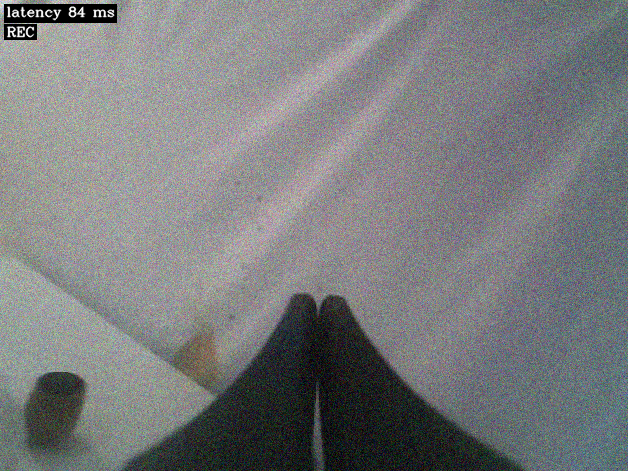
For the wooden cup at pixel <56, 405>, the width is 0.076 m.
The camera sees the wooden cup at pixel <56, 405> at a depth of 0.649 m.
